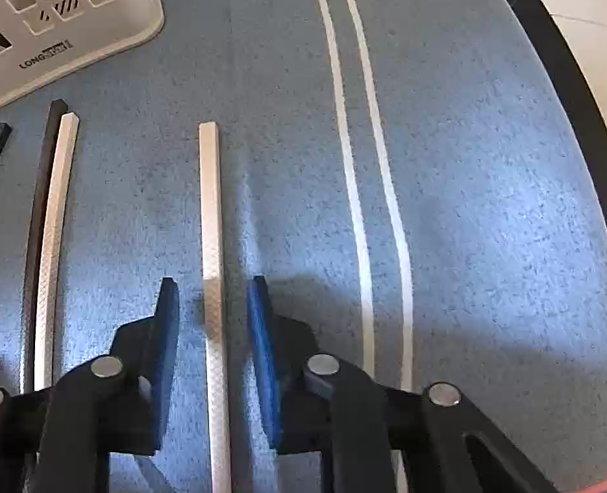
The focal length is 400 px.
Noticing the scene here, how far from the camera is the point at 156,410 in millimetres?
73

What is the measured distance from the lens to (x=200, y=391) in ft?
0.401

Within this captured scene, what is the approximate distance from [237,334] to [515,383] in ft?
0.317

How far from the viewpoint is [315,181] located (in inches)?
5.63

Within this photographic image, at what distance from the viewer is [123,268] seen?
0.136 metres

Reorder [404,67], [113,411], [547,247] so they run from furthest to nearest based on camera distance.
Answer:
[404,67], [547,247], [113,411]

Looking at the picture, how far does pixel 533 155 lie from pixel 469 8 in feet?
0.269

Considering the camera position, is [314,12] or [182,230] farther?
[314,12]

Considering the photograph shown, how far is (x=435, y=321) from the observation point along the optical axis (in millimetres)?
125

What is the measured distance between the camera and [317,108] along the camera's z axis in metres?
0.152

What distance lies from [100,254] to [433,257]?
12.1 centimetres

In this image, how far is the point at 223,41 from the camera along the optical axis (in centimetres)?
16.6

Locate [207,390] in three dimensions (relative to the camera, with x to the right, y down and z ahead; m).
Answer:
(-0.029, 0.048, 0.122)

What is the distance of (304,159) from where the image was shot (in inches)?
5.75

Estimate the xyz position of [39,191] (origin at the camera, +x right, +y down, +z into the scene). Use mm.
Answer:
(-114, -22, 146)

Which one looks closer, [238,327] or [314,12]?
[238,327]

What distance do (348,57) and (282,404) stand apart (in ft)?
0.458
